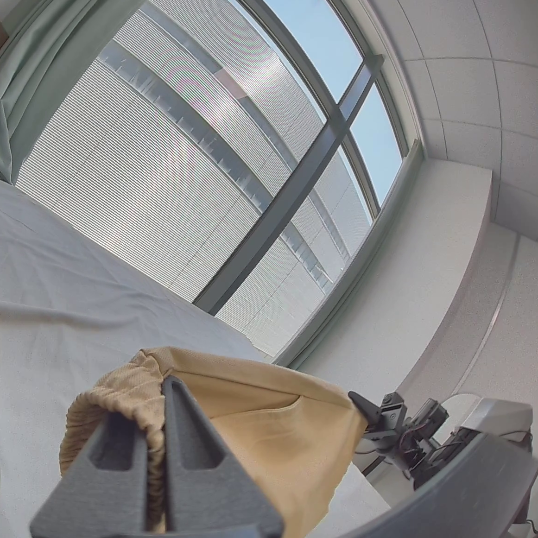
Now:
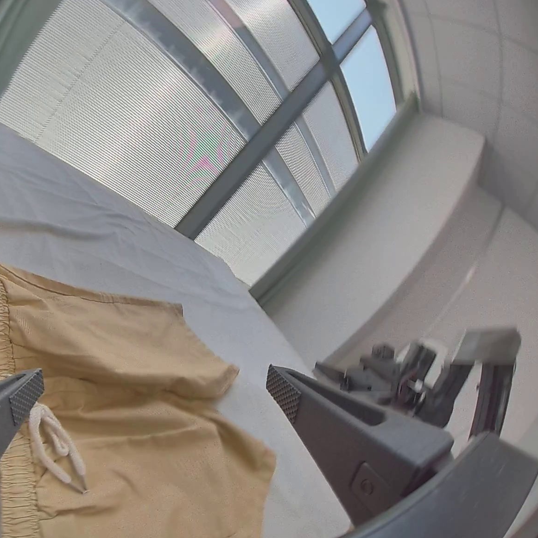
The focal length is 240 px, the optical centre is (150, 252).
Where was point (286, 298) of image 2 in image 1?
[312, 368]
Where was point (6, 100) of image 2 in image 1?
[25, 168]
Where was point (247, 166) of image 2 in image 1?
[265, 239]
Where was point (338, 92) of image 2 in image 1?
[348, 153]
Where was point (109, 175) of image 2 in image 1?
[126, 249]
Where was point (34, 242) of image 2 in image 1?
[49, 336]
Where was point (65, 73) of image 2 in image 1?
[85, 145]
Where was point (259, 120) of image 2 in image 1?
[270, 189]
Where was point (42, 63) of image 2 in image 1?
[64, 133]
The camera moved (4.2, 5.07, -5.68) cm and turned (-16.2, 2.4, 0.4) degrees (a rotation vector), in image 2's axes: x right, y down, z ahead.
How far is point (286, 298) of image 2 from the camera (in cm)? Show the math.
Same point in image 1: (312, 368)
Lens distortion: too large to triangulate
Depth by eye ≈ 193.9 cm
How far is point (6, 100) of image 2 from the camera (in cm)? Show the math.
Same point in image 1: (25, 168)
Lens distortion: too large to triangulate
Depth by eye ≈ 82.9 cm
